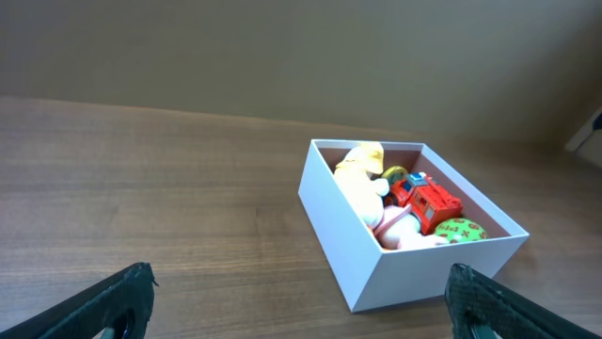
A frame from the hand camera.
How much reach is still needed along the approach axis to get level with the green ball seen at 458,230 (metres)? 0.209 m along the approach axis.
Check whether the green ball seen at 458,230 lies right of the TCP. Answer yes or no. Yes.
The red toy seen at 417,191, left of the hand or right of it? I'm going with right.
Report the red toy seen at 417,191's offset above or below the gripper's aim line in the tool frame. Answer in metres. The up/down offset of the red toy seen at 417,191 from the tool axis, in the gripper's own frame, is 0.129 m down.
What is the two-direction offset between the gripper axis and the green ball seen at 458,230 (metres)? Shift 0.177 m to the right and 0.140 m down.
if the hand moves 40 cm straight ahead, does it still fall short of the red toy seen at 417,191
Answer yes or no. No.
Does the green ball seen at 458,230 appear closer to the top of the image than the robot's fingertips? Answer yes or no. Yes.
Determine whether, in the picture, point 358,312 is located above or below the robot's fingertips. In the picture, point 358,312 is below the robot's fingertips.
